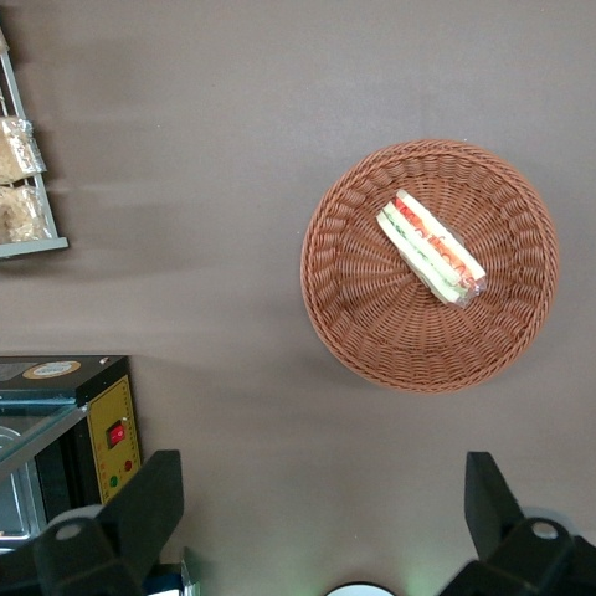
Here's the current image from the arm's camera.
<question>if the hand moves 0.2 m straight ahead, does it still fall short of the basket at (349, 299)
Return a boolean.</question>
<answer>True</answer>
